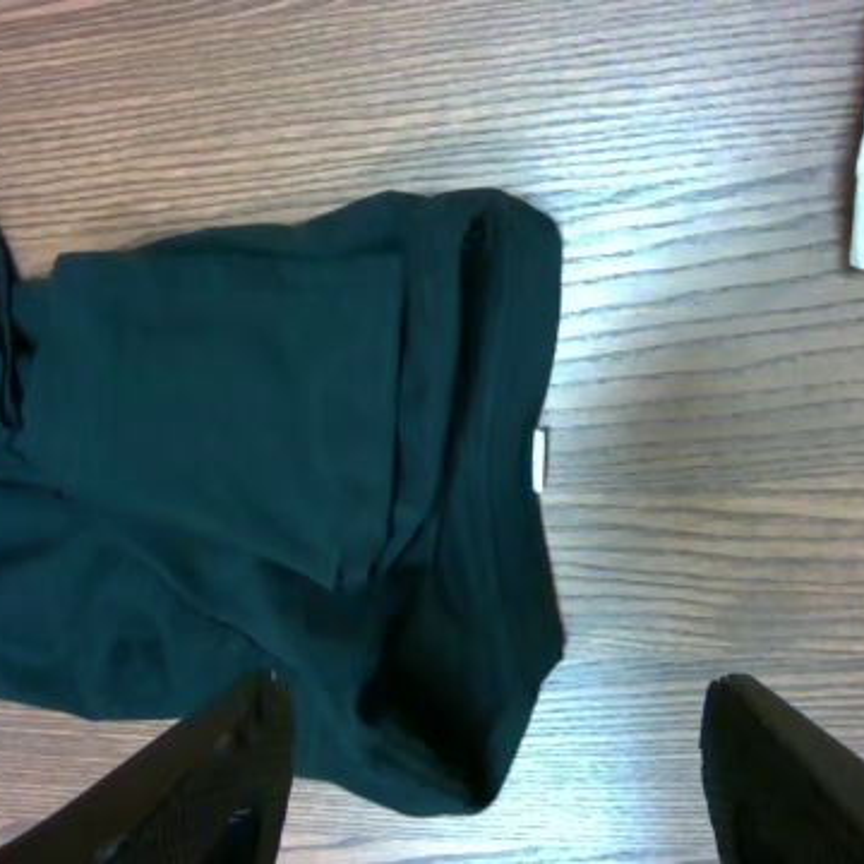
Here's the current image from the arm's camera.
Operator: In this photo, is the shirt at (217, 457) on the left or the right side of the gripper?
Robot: Left
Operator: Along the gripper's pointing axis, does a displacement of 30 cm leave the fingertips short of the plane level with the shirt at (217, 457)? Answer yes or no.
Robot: No
